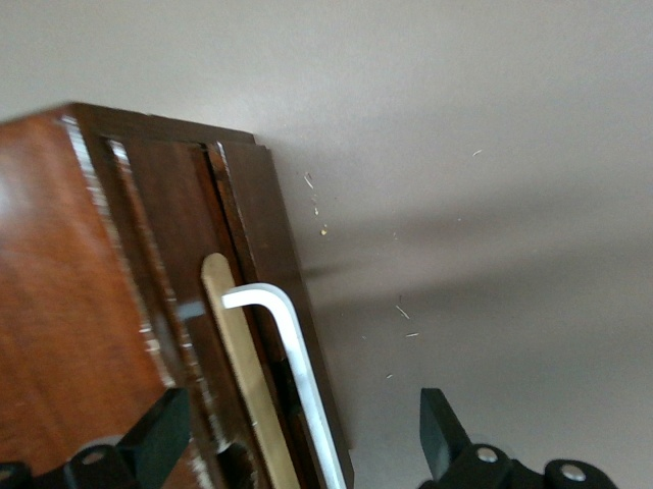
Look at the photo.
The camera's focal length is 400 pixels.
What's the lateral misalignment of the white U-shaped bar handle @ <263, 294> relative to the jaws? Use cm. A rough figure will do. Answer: 2 to the left
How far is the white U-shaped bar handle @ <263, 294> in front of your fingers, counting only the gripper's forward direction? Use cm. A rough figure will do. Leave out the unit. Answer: 3
